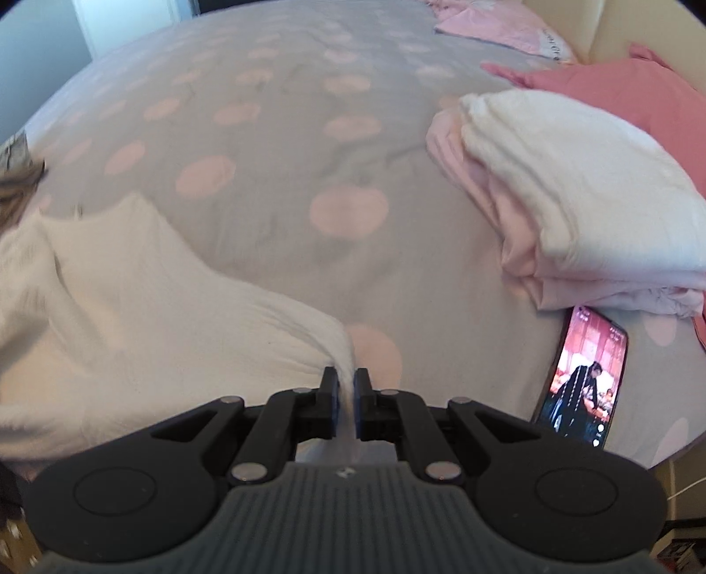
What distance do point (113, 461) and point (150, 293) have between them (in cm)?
20.9

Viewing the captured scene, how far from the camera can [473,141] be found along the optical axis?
0.28 meters

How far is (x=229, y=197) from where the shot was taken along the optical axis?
0.32 m

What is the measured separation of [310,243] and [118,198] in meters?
0.27

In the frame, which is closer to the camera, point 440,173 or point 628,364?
point 628,364

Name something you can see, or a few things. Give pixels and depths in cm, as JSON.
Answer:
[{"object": "lit phone", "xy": [583, 375], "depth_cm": 21.1}]

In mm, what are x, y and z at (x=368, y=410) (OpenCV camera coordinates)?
(6, 34, 95)

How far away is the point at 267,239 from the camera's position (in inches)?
11.26

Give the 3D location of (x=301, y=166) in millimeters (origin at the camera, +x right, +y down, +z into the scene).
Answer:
(-50, -140, 337)

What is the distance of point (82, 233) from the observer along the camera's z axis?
11.71 inches

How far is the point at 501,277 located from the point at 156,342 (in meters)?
0.28

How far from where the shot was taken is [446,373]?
0.743ft

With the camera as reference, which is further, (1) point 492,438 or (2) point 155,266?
(2) point 155,266

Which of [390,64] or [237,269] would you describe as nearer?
[237,269]

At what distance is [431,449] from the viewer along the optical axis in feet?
0.21

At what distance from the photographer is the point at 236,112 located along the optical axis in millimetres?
412

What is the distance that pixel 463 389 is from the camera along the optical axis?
22.1 cm

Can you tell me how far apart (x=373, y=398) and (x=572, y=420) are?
20.0 cm
